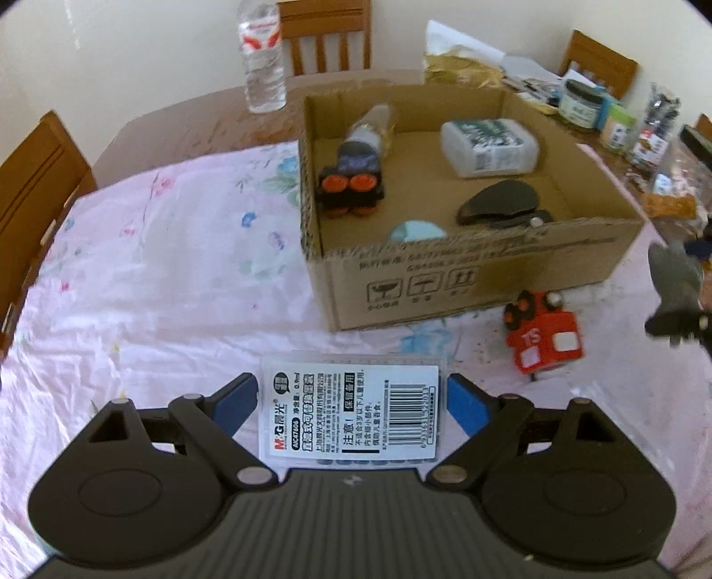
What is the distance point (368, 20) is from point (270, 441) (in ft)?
4.122

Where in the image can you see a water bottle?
(265, 57)

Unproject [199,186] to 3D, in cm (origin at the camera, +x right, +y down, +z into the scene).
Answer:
(-16.6, -12.2, 31.9)

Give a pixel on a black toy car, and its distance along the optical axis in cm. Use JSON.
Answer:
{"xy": [351, 187], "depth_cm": 23.4}

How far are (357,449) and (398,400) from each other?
28mm

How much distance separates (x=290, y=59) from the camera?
92.9 cm

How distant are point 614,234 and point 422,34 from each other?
123.7 centimetres

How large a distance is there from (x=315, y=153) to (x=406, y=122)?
114mm

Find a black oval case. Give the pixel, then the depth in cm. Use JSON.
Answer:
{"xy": [498, 206], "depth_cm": 24.6}

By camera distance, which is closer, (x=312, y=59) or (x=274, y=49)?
(x=274, y=49)

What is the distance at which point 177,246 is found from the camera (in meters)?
0.271

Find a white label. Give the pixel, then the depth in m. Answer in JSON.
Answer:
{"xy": [353, 407], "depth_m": 0.137}

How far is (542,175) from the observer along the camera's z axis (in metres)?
0.288

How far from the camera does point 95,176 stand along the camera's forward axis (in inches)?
15.04

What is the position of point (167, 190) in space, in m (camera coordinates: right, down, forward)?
(-0.211, -0.124, 0.320)

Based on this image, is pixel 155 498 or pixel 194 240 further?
pixel 194 240

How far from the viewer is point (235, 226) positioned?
0.283 m

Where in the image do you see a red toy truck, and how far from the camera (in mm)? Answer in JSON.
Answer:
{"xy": [542, 338], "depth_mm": 163}

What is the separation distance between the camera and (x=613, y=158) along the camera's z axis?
36.7 centimetres

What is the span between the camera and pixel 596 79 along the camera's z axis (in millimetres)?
826

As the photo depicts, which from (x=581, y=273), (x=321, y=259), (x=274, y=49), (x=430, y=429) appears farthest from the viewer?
(x=274, y=49)

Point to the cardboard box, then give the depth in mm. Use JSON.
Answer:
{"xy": [480, 275], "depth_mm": 189}

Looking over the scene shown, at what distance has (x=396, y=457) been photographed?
133 mm
